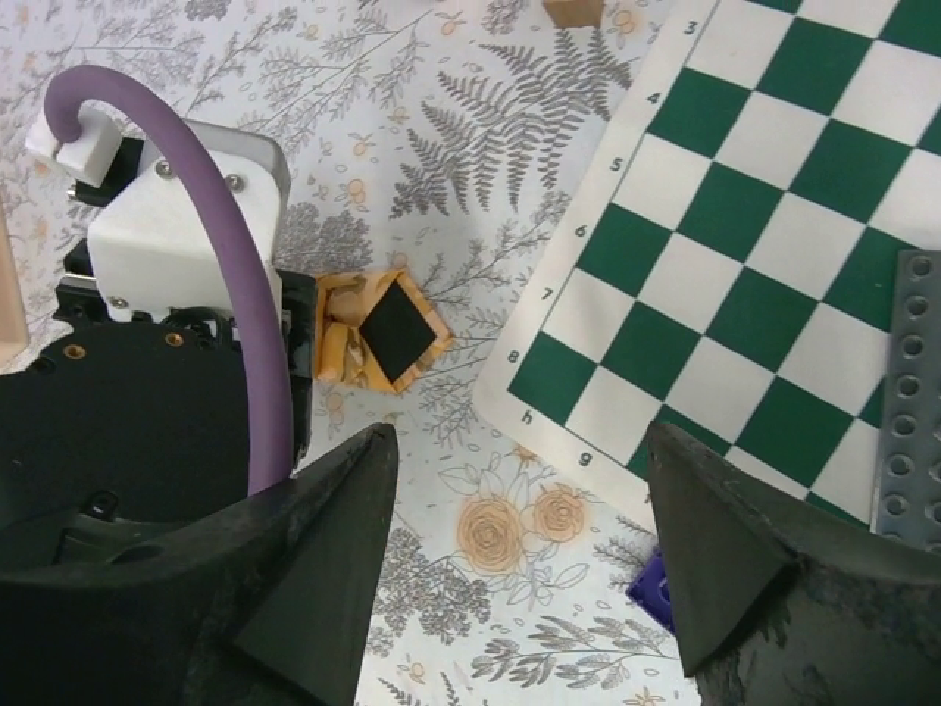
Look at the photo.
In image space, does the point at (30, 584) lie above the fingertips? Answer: no
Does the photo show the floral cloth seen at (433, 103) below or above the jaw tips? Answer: above
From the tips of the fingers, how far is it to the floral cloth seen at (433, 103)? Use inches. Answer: about 11.2in
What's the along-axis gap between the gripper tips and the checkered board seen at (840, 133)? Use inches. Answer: about 6.9in
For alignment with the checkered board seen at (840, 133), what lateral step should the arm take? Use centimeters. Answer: right 14.1cm
